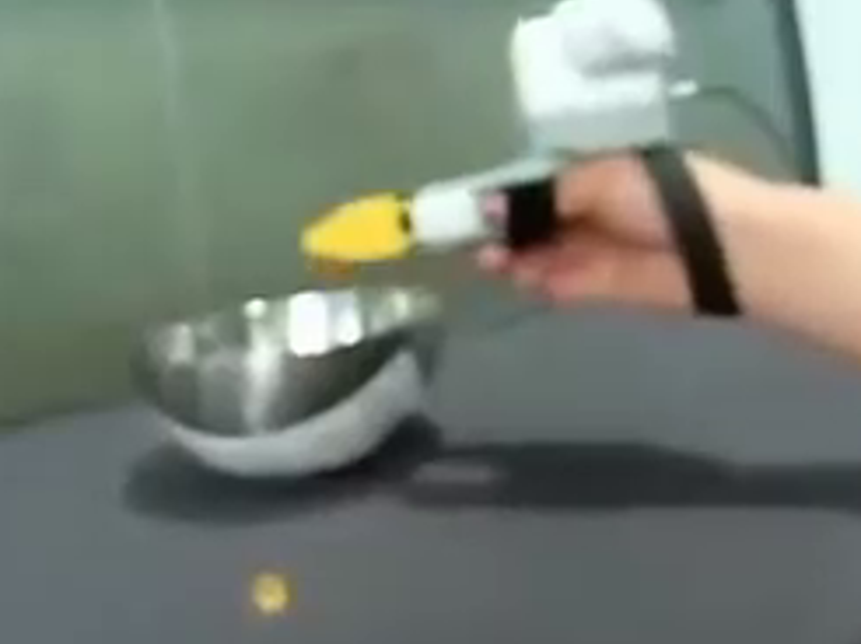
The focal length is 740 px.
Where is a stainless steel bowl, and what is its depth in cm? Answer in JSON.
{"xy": [278, 386], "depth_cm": 37.1}
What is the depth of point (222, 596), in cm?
31.0
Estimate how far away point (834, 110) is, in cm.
130.7
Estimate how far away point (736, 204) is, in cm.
28.3
